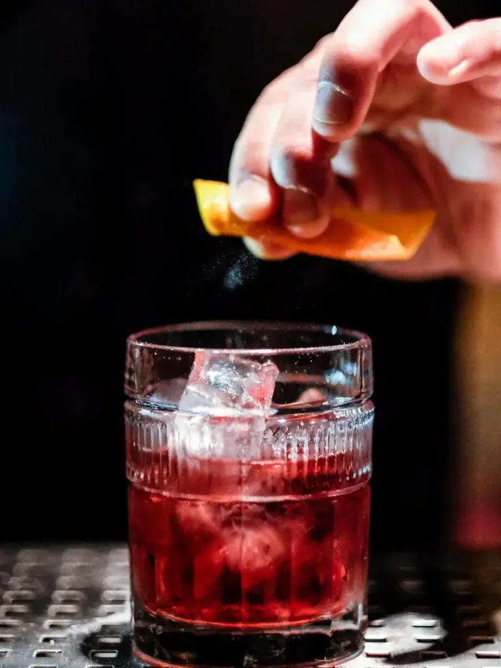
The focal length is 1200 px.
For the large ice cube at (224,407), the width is 2.7 cm.
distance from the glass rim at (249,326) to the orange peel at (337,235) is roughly 4.6 cm
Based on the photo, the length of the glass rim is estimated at 8.3 cm.
